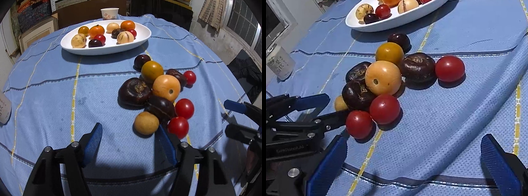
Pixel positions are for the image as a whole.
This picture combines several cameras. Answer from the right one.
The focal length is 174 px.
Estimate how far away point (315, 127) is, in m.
0.15
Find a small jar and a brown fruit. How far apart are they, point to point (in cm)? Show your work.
Small jar: at (279, 61), depth ≈ 34.3 cm
Brown fruit: at (418, 67), depth ≈ 18.8 cm
Offset across the image ≈ 35.3 cm
Depth offset = 34.3 - 18.8 = 15.5 cm
Distance = √(offset across the image² + depth offset²) = √(35.3² + 15.5²) = 38.6 cm
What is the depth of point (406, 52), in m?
0.25
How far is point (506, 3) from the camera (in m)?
0.25
